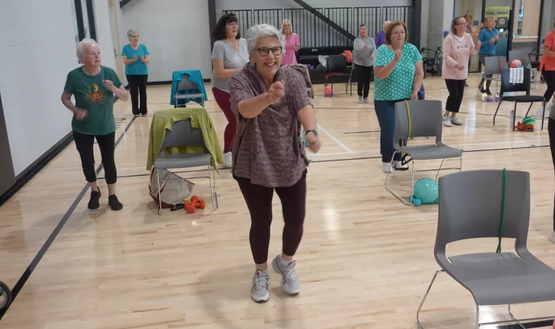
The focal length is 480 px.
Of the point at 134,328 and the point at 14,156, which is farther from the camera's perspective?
the point at 14,156

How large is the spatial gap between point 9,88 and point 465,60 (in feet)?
18.6

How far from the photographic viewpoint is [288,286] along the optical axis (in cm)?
277

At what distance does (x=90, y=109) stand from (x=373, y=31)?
12.1 m

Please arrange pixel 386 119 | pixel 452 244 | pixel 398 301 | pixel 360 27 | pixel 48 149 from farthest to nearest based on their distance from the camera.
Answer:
pixel 360 27, pixel 48 149, pixel 386 119, pixel 452 244, pixel 398 301

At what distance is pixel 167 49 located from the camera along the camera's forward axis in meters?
13.9

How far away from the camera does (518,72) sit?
6887mm

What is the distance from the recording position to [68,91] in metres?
3.80

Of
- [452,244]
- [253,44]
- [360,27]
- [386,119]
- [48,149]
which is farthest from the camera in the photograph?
[360,27]

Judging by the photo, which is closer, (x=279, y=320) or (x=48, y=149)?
(x=279, y=320)

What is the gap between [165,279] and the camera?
300cm

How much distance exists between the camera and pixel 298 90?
2281 mm

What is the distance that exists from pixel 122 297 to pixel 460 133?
539 centimetres

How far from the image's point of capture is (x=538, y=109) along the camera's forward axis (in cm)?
787

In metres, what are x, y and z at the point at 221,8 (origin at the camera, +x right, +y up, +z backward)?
(-1.63, 4.49, -13.96)

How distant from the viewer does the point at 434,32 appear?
1431 cm

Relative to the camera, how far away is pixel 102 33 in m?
10.5

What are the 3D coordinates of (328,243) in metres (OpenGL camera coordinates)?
(0.36, -0.56, -3.45)

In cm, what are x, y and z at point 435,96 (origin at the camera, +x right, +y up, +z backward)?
(334, 144, -1026)

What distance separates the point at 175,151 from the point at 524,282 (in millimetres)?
3065

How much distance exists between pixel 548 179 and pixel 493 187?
2.90m

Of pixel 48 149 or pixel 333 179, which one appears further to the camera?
pixel 48 149

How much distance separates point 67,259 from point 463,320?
2.56m
